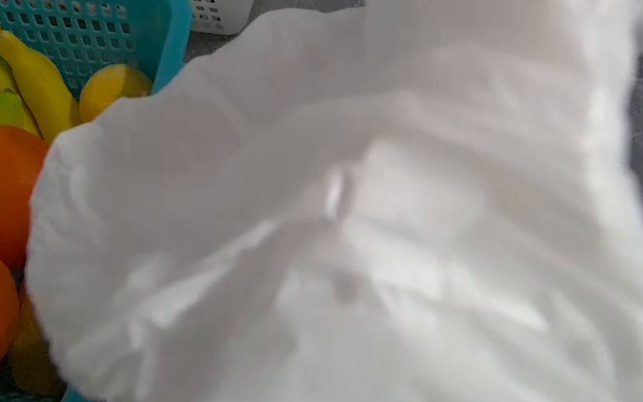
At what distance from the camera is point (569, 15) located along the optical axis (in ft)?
0.172

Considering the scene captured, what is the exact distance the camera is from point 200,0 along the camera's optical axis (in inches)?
15.10

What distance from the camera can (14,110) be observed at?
340 millimetres

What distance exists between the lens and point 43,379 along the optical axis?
12.01 inches

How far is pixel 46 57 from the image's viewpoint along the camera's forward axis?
37.8 cm

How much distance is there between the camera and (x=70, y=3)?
0.341 metres

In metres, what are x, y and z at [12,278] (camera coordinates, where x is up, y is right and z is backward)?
(-0.037, -0.163, -0.281)

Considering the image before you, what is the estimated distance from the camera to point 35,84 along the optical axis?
1.166ft

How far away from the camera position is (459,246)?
0.176 feet

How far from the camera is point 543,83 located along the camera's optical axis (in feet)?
0.170
